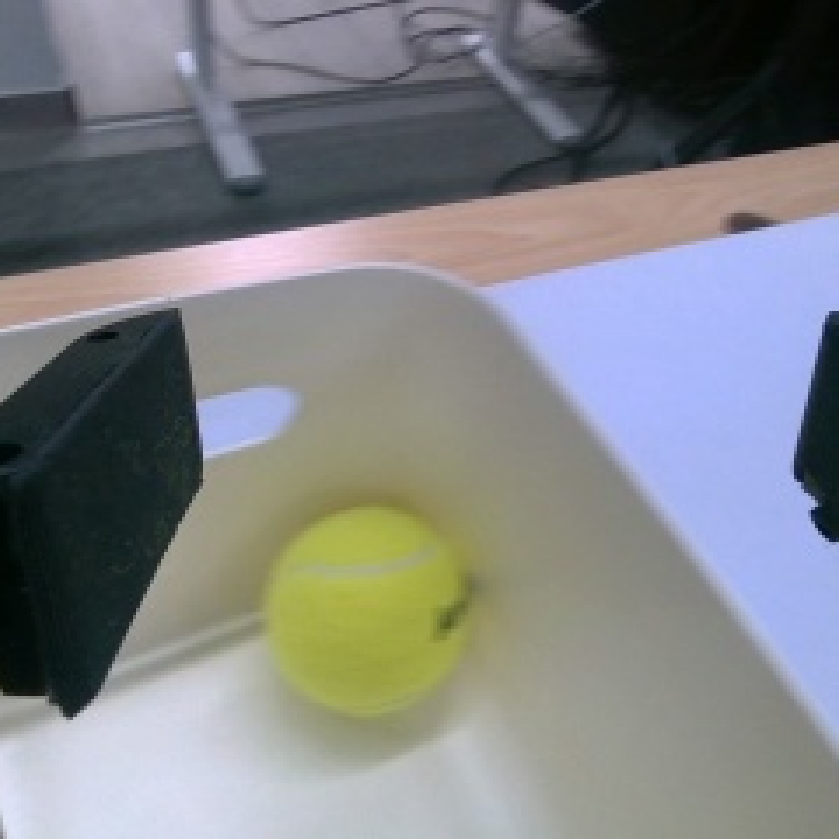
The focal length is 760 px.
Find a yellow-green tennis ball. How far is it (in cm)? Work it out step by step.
Location: (365, 592)
Endpoints: (367, 508), (367, 714)
Size in pixels = 714 - 508 = 206 px
Actual size ≈ 6.4 cm
Distance = focal length × actual size / size in pixels = 760 × 6.4 / 206 = 23.6 cm
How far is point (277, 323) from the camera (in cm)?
20.4
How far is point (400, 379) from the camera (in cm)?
22.5
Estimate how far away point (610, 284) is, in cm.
44.9
